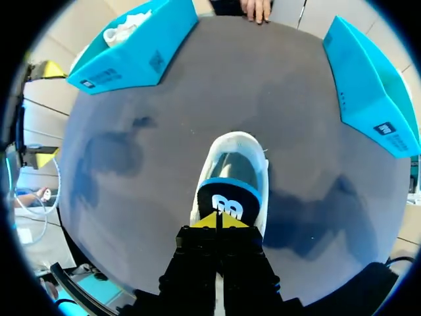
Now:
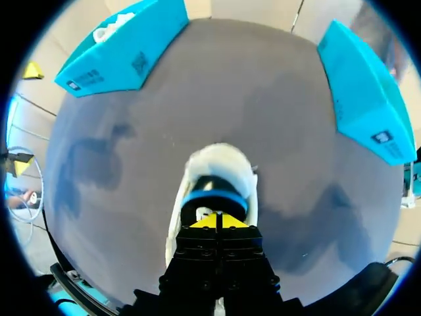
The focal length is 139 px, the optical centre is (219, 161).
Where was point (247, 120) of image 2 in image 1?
[259, 113]
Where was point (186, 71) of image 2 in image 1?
[201, 68]
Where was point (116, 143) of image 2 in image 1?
[137, 134]
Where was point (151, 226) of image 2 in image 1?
[170, 210]
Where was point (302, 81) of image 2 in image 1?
[310, 76]
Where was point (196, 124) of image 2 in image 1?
[213, 116]
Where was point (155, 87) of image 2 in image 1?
[172, 83]
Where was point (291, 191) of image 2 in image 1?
[299, 178]
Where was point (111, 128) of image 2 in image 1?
[131, 121]
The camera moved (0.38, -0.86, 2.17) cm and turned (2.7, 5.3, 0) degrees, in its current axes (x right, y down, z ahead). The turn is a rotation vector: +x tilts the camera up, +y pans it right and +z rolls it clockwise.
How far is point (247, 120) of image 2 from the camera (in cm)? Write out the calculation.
Match in image 1: (259, 113)
Lens distortion: too large to triangulate
Depth ≈ 20.5 cm
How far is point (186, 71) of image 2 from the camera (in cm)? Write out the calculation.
Match in image 1: (201, 68)
Lens distortion: too large to triangulate
Depth ≈ 22.2 cm
